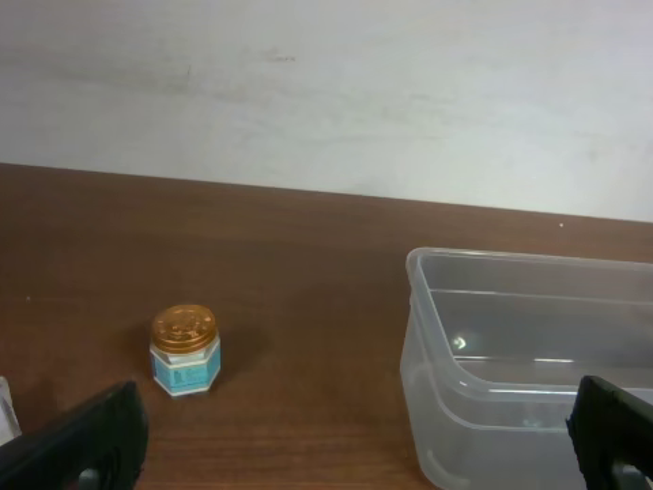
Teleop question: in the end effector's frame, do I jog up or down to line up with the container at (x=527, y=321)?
down
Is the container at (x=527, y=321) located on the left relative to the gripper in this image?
No.
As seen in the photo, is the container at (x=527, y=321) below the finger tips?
No.
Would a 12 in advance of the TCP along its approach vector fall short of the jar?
No.
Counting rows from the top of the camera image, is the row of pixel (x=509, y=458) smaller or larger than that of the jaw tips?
Larger.
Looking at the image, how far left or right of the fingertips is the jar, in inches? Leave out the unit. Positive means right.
-4.4
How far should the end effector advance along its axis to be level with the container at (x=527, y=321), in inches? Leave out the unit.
8.6
